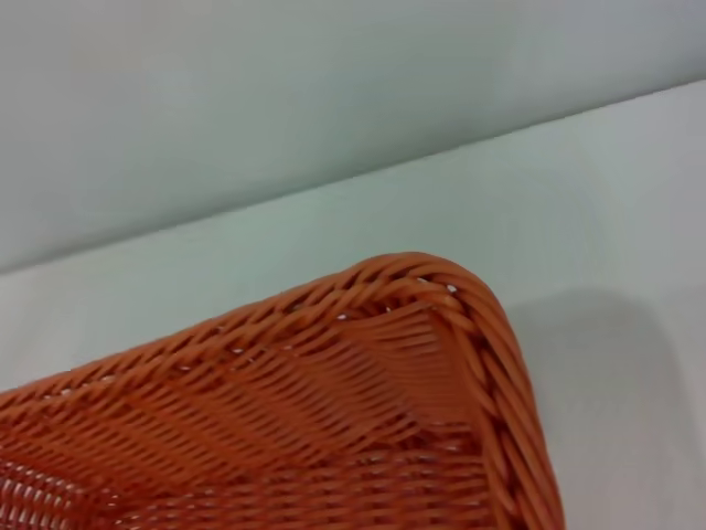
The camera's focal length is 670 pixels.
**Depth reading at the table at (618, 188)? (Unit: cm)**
36.0 cm

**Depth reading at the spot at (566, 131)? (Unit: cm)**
40.1 cm

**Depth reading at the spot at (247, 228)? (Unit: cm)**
48.8 cm

